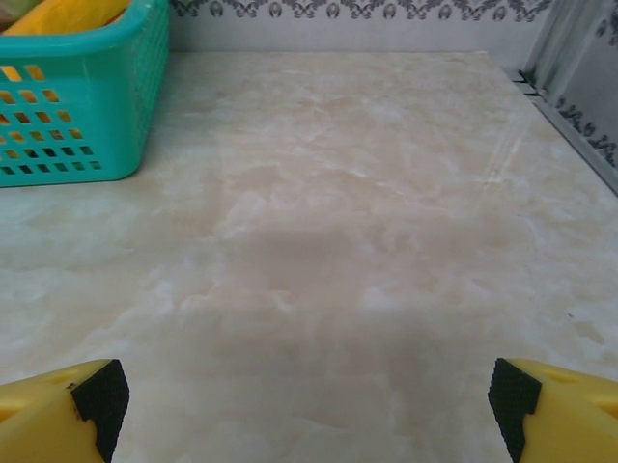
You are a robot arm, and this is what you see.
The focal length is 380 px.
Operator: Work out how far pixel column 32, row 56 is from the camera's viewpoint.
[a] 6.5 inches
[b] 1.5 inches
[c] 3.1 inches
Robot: a
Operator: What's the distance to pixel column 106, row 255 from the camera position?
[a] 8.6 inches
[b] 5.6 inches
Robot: a
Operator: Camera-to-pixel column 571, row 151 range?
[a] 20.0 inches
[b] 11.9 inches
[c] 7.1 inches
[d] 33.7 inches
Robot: b
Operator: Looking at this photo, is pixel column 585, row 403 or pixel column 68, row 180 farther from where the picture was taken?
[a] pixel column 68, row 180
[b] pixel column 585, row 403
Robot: a
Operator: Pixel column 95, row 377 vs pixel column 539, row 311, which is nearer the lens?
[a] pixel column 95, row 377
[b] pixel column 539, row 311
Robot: a
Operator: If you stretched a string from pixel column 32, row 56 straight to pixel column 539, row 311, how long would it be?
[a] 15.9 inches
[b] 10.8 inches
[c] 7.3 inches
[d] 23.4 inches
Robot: b
